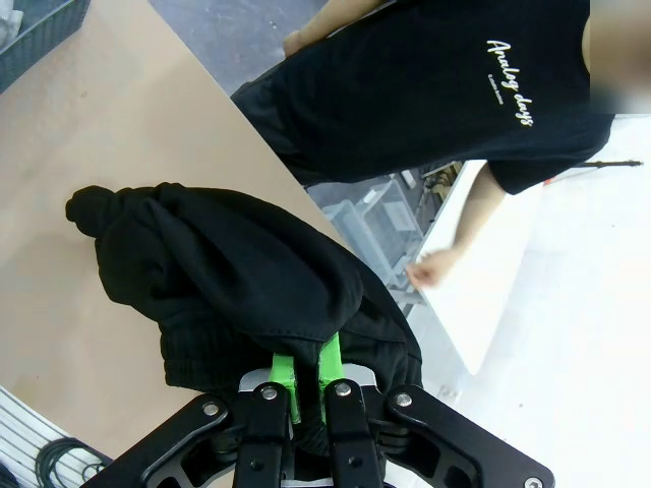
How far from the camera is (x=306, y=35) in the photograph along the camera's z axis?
0.717 meters

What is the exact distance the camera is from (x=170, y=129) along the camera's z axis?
0.530 meters

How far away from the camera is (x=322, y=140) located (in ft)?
2.411

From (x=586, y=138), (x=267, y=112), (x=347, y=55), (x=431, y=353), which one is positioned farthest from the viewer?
(x=431, y=353)

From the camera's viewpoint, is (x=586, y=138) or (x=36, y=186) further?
(x=586, y=138)

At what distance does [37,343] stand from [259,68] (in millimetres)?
1552

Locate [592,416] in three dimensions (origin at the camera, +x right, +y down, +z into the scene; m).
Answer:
(1.148, 0.715, 1.171)

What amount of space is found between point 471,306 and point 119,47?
3.915ft

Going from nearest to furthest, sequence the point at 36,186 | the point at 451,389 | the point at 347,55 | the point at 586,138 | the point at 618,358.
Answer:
the point at 36,186, the point at 586,138, the point at 347,55, the point at 618,358, the point at 451,389

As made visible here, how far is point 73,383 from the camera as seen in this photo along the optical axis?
17.11 inches

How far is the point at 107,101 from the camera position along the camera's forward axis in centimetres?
45.9

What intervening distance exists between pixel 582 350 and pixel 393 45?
5.384 ft

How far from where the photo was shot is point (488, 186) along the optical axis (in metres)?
0.703

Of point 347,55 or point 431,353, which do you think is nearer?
point 347,55

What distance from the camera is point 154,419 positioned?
1.692ft

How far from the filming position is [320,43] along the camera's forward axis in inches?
26.52

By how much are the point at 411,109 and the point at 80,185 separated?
1.737ft

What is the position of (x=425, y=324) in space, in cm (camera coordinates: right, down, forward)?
(61.3, 45.7, 216.2)

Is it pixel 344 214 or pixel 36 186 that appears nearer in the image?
pixel 36 186

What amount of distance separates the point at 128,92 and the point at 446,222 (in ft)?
2.878

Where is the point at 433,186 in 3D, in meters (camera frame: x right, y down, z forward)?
(0.766, -0.442, 2.500)

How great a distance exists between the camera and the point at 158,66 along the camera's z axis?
1.660 feet

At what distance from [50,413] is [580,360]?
1912mm
